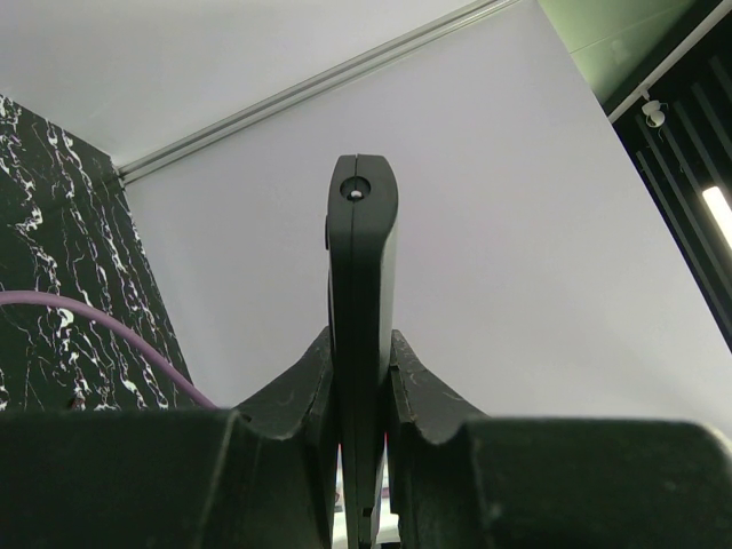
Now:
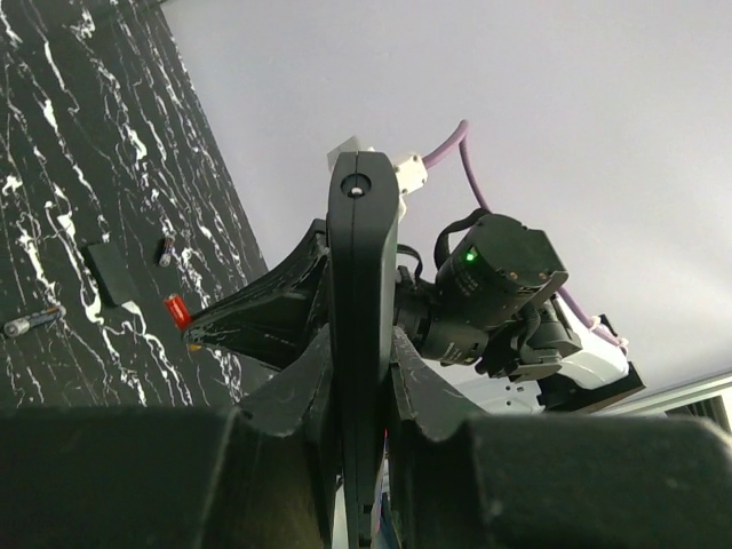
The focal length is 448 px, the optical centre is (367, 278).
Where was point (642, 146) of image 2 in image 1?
[548, 283]
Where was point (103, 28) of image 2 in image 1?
[52, 218]
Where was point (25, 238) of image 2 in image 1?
out of view
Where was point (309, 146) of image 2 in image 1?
[248, 296]
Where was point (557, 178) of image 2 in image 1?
[475, 315]
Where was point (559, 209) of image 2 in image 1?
[481, 344]
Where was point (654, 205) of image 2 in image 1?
[569, 336]
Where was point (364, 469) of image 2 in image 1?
on the gripper
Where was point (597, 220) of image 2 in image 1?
[518, 352]
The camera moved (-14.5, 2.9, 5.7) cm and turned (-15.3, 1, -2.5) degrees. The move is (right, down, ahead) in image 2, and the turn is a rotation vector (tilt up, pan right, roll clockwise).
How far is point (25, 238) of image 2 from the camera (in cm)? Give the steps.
Same point in image 1: out of view, so can't triangulate
Estimated depth ≈ 32.1 cm
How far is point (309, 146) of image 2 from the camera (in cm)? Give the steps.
Same point in image 1: (248, 296)
Lens distortion: small
With the camera's turn undone = (248, 296) rotated by (15.3, -1, 2.5) degrees = (238, 169)
Shift in x = 238 − 309 = -71 px
Pixels from centre = 238 − 367 = -129 px
Depth = (focal length × move right − pixels from centre × move ahead) ÷ shift = (448 × (-14.5) − (-129) × 5.7) ÷ (-71) = (-6496 − (-735.3)) ÷ (-71) = -5760.7 ÷ (-71) = 81.1 cm
